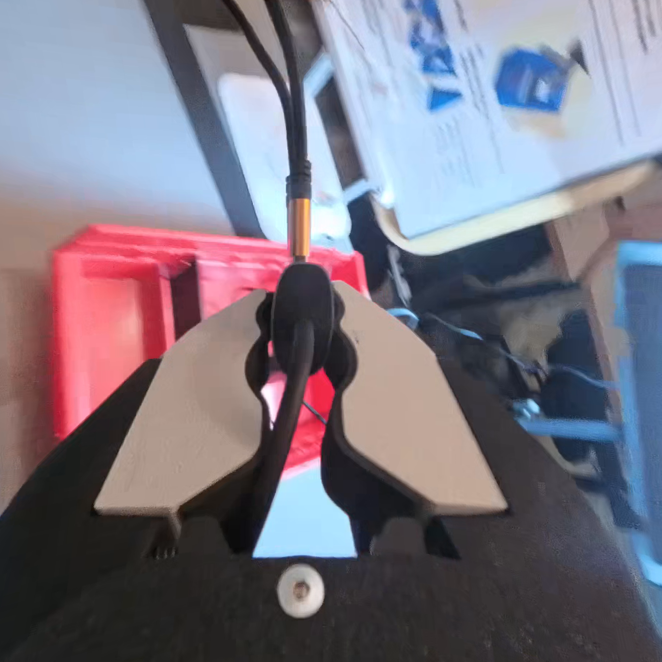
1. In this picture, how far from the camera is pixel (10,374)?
Pixel (10,374) has a depth from the camera of 288 millimeters.
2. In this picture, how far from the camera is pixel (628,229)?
Pixel (628,229) has a depth from the camera of 2076 millimeters.
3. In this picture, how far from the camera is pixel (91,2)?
Pixel (91,2) has a depth from the camera of 359 millimeters.
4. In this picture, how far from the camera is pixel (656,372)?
Pixel (656,372) has a depth from the camera of 247 millimeters.
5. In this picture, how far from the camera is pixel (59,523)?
Pixel (59,523) has a depth from the camera of 58 millimeters.
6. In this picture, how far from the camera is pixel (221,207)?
Pixel (221,207) has a depth from the camera of 441 millimeters.
